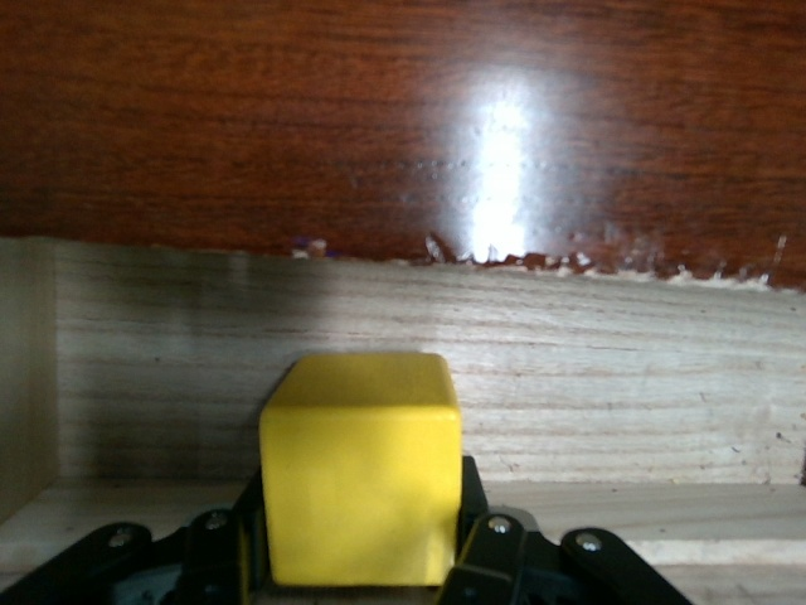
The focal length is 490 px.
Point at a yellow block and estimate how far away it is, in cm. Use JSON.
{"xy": [362, 429], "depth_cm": 11.7}
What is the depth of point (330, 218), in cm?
8.7
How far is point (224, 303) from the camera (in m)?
0.171
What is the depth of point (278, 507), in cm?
11.9
